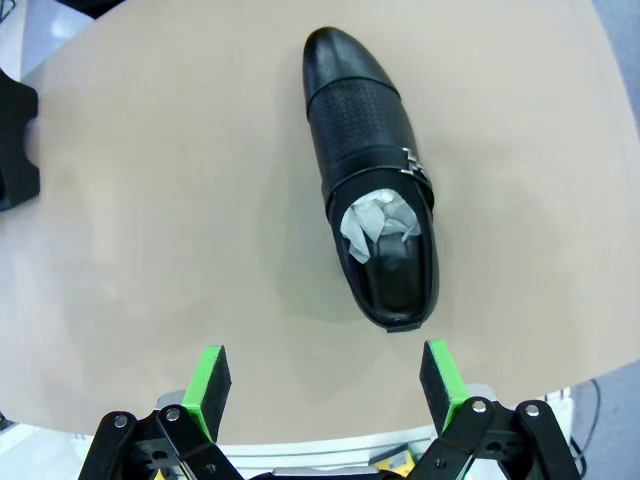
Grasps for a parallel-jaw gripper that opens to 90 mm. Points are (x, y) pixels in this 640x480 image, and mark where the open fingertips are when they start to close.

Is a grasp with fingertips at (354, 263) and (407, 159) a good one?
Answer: No

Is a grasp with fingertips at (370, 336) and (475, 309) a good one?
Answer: No

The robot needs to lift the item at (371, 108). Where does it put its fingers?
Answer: [[323, 215], [432, 174]]

